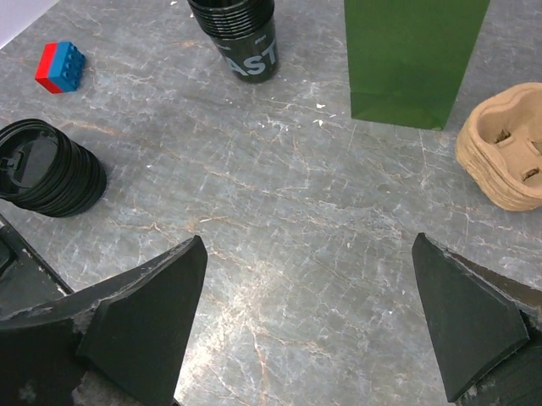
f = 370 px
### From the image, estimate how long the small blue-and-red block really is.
At full length, the small blue-and-red block measures close to 75 millimetres.

